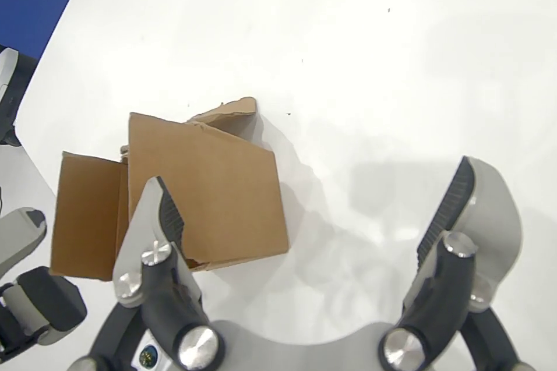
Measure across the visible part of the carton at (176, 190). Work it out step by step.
Actual size ≈ 14.9 cm
Edge pixels: (56, 207), (277, 176)
Size in the image = √((277 − 56)² + (207 − 176)²) = 223 px
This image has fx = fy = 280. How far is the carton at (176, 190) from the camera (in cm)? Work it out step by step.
Depth = focal length × actual size / size in the image = 280 × 14.9 / 223 = 18.7 cm
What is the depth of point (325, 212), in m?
0.204
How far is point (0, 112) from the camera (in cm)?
167.0
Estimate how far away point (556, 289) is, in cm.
14.4
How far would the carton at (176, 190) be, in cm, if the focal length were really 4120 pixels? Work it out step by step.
Depth = focal length × actual size / size in the image = 4120 × 14.9 / 223 = 275.3 cm
